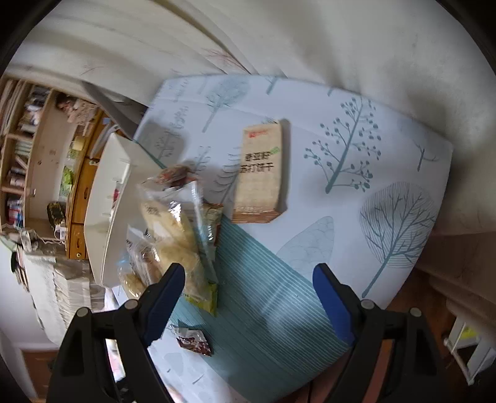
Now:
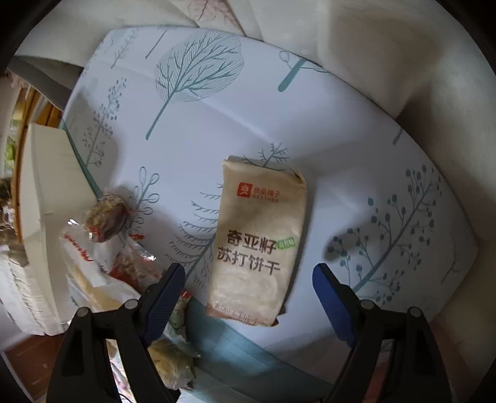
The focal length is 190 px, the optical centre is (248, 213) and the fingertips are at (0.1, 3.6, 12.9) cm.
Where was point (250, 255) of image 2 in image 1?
[257, 163]
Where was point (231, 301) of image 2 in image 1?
[248, 199]
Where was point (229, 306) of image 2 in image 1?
[247, 204]
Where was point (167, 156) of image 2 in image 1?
[215, 136]
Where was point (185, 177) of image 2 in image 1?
[225, 143]
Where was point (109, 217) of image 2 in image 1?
[177, 170]
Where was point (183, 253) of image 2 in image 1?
[221, 185]
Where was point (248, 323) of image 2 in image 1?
[258, 214]
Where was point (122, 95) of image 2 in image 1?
[185, 115]
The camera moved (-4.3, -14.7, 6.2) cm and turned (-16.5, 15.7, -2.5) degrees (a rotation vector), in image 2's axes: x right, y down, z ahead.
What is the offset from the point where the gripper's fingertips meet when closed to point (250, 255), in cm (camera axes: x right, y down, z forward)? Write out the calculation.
Same point in image 1: (257, 163)
Lens distortion: small
Without the rotation = (257, 163) rotated by (16.5, -15.7, 2.5) degrees = (205, 94)
Disparity in y = 94 - 255 = -161 px
Pixels from centre = 94 - 213 = -119 px
Depth = (focal length * move down - pixels from centre * move ahead) / disparity = (190 * (-14.7) - (-119) * 6.2) / (-161) = (-2793 - (-737.8)) / (-161) = -2055.2 / (-161) = 12.8 cm
Right of the camera = (x - centre x) * depth / focal length = (250 - 248) * 12.8 / 190 = 0.1 cm
Down from the camera = (y - centre y) * depth / focal length = (255 - 213) * 12.8 / 190 = 2.8 cm
Offset = (right, down, depth) - fingertips = (0.1, 2.8, 12.8) - (0.1, 3.6, 12.9) = (0.0, -0.8, -0.1) cm
Between the fingers? yes
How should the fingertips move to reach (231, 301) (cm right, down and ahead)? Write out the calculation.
Same point in image 1: (248, 199)
Lens distortion: small
Without the rotation = (248, 199) rotated by (16.5, -15.7, 2.5) degrees = (194, 138)
Disparity in y = 138 - 301 = -163 px
Pixels from centre = 138 - 213 = -75 px
Depth = (focal length * move down - pixels from centre * move ahead) / disparity = (190 * (-14.7) - (-75) * 6.2) / (-163) = (-2793 - (-465)) / (-163) = -2328 / (-163) = 14.3 cm
Right of the camera ~ -1.4 cm
Down from the camera ~ 7.2 cm
Offset = (right, down, depth) - fingertips = (-1.4, 7.2, 14.3) - (0.1, 3.6, 12.9) = (-1.5, 3.6, 1.4) cm
Between the fingers? no
